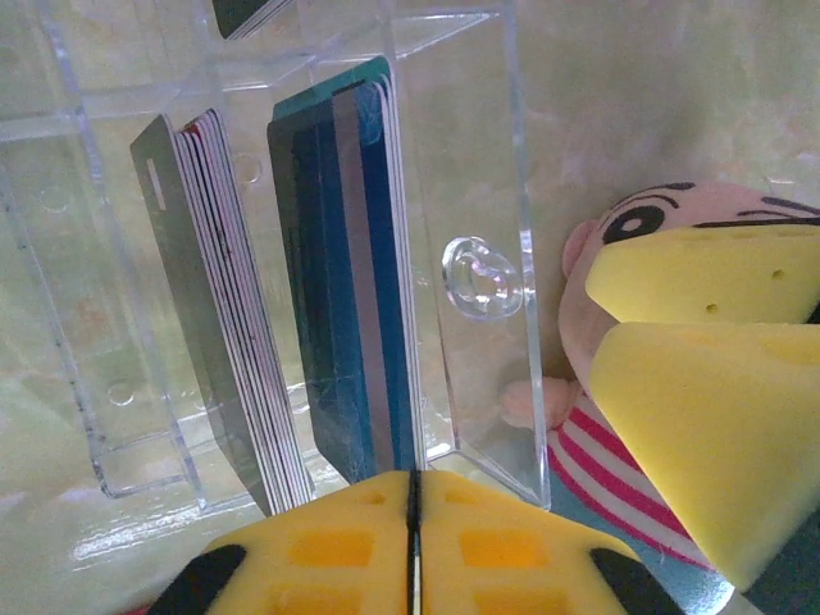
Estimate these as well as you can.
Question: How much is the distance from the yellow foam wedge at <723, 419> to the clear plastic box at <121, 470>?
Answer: 174 millimeters

